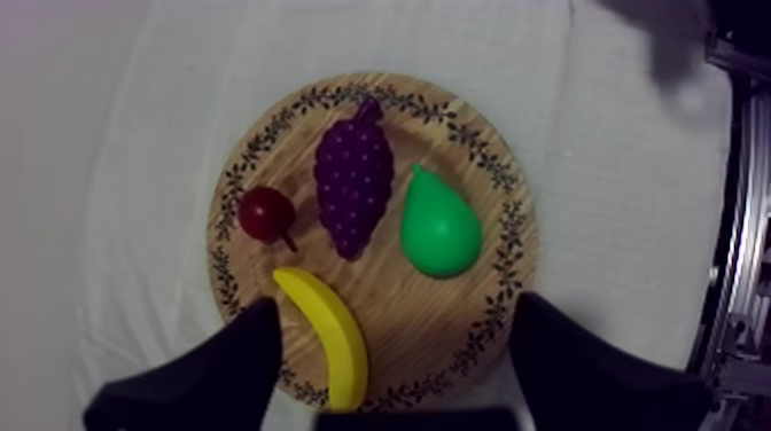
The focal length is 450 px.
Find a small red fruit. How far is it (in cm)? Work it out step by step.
Location: (266, 209)
Edge pixels: (238, 206), (292, 222)
Size in pixels = √((292 − 238)² + (222 − 206)²) = 56 px
True size ≈ 5.4 cm
Distance from the camera = focal length × true size / size in pixels = 450 × 5.4 / 56 = 43.4 cm
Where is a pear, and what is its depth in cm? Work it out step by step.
Location: (439, 221)
Edge pixels: (433, 276), (450, 187)
Size in pixels = √((450 − 433)² + (276 − 187)²) = 91 px
True size ≈ 7.1 cm
Distance from the camera = focal length × true size / size in pixels = 450 × 7.1 / 91 = 35.1 cm
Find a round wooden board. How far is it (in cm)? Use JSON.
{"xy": [435, 322], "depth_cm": 38.6}
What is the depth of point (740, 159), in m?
0.322
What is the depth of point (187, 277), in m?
0.467
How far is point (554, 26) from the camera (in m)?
0.380
